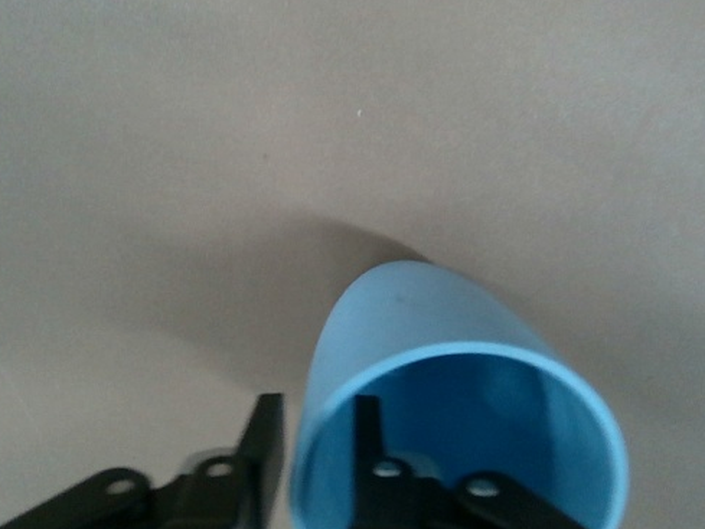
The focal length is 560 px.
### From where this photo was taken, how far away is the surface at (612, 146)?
Close to 201 mm.

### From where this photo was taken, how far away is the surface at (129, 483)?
Close to 117 mm.

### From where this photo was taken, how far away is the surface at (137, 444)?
Close to 231 mm.

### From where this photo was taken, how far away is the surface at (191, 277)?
Close to 211 mm.

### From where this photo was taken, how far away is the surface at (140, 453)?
Close to 233 mm.

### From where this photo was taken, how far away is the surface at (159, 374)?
Close to 222 mm.

